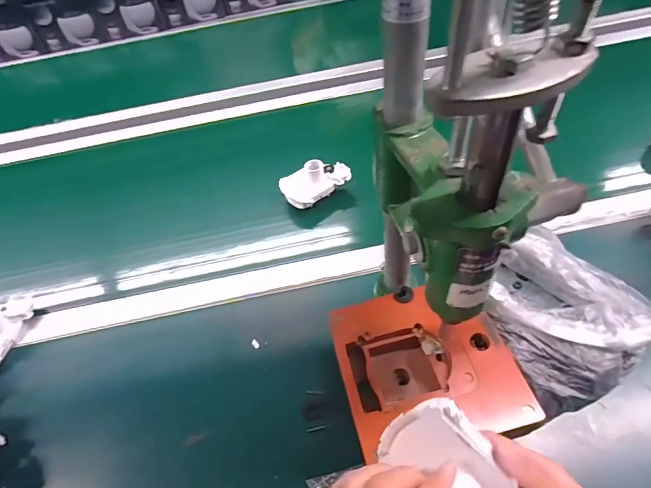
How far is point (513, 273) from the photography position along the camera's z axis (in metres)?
0.489

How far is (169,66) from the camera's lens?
1084 millimetres

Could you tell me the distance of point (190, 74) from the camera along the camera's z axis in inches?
44.20

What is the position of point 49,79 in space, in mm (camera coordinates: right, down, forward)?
(-768, -458, 1111)

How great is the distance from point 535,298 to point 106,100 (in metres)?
1.198

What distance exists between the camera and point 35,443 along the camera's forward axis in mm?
434

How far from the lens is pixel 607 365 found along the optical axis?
385 millimetres

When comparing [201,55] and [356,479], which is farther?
[201,55]

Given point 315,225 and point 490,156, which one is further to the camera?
point 315,225

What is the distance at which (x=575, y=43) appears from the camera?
0.537 ft

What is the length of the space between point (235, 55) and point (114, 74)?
337 mm

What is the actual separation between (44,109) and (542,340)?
4.418ft

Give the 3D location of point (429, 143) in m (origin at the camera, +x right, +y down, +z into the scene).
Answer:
(0.072, -0.069, 0.275)

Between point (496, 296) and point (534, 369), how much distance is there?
78mm

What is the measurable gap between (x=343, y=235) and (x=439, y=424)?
368 mm

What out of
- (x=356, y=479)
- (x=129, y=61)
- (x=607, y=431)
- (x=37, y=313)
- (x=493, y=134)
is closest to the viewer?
(x=493, y=134)

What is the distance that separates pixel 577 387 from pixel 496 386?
0.307ft

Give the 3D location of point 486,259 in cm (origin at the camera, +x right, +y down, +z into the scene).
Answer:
(9.3, 0.9, 23.0)

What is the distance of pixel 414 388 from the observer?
0.385 metres

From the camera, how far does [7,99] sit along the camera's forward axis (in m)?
1.124

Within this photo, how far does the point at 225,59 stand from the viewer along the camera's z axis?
45.08 inches

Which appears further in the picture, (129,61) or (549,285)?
(129,61)

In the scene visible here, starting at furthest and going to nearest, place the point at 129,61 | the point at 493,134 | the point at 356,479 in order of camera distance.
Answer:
the point at 129,61 > the point at 356,479 > the point at 493,134
